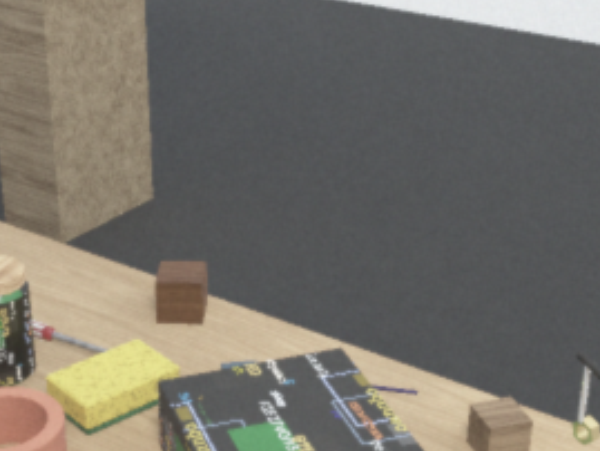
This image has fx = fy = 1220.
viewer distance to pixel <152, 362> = 108.6 cm.
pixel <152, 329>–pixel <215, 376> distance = 21.4 cm.
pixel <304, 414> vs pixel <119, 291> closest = Pixel <304, 414>.
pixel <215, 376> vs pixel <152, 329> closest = Pixel <215, 376>.
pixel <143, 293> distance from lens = 126.9 cm.
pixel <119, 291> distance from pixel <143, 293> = 2.7 cm.
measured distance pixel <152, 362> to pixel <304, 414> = 19.0 cm.
